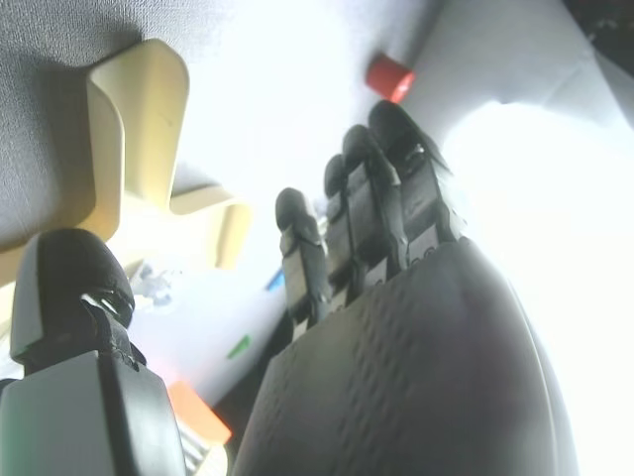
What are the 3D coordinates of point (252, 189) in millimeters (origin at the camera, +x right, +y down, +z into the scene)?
(-72, -53, 270)

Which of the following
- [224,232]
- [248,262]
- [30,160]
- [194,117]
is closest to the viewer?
[30,160]

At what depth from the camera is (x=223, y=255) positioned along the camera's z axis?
28.1 centimetres

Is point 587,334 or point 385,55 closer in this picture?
point 385,55

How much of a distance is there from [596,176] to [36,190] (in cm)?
40.0

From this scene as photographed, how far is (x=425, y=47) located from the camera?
0.34 m

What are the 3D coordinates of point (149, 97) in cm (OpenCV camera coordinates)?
(-7.7, -6.3, 13.1)

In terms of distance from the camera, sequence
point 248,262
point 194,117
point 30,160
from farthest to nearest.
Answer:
1. point 248,262
2. point 194,117
3. point 30,160

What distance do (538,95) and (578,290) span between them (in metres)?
0.22

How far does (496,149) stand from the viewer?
34.3 cm

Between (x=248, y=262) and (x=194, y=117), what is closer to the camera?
(x=194, y=117)

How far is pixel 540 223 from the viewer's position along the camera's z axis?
35.8 cm

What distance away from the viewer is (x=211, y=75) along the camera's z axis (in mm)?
166

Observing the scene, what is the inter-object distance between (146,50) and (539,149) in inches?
13.09

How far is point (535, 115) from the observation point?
12.03 inches

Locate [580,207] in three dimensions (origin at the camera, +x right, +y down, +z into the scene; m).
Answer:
(0.240, -0.045, 0.323)

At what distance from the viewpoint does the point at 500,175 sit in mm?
355

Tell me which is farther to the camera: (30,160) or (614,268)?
(614,268)

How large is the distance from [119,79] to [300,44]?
115 mm

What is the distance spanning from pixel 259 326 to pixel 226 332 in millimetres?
142

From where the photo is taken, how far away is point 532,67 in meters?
0.29

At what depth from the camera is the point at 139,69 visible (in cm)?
12.6

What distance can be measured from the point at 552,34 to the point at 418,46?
11.9 cm
